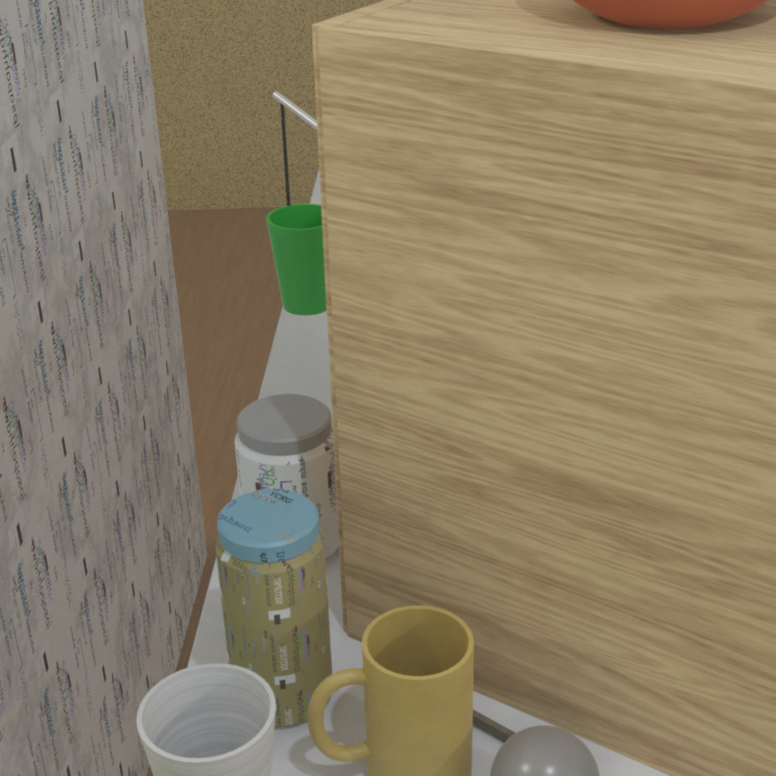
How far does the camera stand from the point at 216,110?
3717mm

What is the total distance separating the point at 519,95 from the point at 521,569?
1.004 ft

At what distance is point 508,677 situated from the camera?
837mm

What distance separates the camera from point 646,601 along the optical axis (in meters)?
0.74

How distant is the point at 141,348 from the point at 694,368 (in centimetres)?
124.6

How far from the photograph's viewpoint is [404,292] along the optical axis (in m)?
0.75

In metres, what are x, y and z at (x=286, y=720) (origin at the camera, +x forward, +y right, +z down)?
(0.827, -0.068, 0.223)

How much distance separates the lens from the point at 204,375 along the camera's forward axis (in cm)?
290.2

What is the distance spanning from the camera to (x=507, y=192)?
675 mm

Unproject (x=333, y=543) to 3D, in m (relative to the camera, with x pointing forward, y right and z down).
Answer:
(0.993, -0.044, 0.125)

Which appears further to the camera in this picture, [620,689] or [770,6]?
[620,689]

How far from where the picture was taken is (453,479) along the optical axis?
2.586 feet

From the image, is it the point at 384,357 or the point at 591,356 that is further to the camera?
the point at 384,357

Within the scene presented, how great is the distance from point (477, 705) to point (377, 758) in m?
0.11

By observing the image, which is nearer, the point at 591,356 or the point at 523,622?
the point at 591,356

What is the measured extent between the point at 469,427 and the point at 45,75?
819 millimetres

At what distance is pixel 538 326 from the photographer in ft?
2.30
